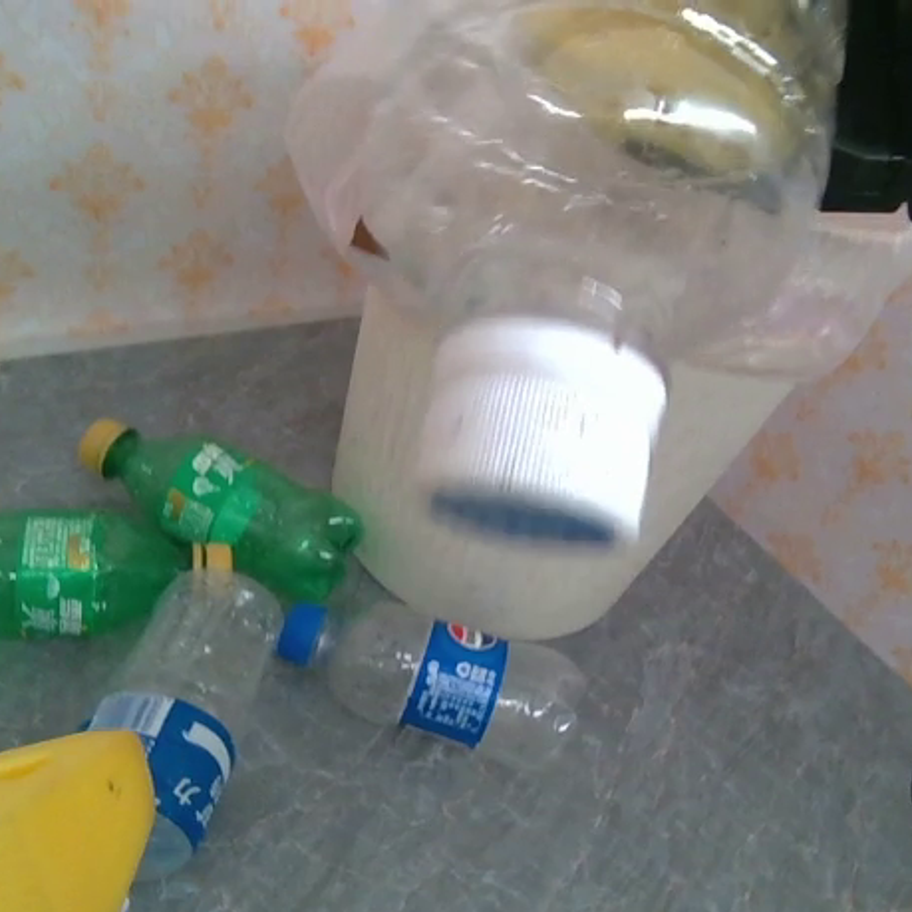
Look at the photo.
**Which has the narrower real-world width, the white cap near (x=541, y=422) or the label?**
white cap

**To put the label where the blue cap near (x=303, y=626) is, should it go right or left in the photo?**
left

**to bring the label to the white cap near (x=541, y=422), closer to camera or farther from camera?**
closer

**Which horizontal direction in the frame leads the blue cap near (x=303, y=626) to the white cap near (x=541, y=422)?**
right

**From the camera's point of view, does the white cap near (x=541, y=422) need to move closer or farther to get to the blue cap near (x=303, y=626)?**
farther

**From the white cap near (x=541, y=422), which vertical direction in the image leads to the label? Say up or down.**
down

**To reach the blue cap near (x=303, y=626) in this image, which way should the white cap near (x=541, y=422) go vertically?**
down

